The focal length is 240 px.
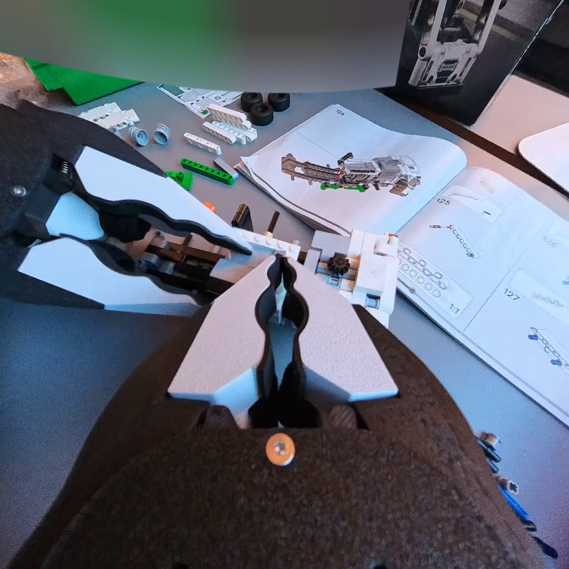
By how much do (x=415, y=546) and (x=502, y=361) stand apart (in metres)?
0.205

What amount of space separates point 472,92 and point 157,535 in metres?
0.435

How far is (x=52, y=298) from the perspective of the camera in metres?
0.119

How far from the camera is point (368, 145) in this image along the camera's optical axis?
0.943 feet

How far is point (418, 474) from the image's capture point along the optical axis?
0.046m

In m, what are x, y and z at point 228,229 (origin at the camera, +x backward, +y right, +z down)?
(-0.150, -0.035, -0.034)

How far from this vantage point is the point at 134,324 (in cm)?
20.4

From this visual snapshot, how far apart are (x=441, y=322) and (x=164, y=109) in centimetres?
43.2

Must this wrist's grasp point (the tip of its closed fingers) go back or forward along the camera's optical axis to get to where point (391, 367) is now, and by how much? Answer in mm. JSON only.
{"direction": "back", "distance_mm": 81}

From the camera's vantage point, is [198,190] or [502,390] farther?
[198,190]

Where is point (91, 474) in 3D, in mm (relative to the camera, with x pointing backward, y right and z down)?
(-49, -40, 39)

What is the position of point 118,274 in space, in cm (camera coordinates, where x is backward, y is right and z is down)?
(-12.8, -8.9, -0.5)

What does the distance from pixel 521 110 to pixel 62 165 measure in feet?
1.637

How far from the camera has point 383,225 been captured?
21.8cm

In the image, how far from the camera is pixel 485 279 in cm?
20.7

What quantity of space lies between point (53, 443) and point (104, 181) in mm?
183

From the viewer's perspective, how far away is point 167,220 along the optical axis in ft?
0.451

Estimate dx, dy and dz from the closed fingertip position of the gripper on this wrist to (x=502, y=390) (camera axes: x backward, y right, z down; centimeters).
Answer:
(-2.2, 16.0, 9.3)

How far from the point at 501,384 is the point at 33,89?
629mm

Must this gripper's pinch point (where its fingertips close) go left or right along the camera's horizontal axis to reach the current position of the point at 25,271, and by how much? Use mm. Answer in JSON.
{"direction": "left", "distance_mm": 125}

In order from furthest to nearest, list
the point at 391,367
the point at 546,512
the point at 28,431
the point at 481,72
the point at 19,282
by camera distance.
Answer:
1. the point at 481,72
2. the point at 28,431
3. the point at 546,512
4. the point at 19,282
5. the point at 391,367

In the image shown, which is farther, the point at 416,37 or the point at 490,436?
the point at 416,37

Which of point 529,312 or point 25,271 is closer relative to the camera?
point 25,271

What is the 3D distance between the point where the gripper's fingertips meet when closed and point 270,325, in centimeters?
7.0

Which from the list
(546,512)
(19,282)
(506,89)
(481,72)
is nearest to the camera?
(19,282)

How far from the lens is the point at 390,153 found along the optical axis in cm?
27.0

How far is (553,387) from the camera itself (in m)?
0.173
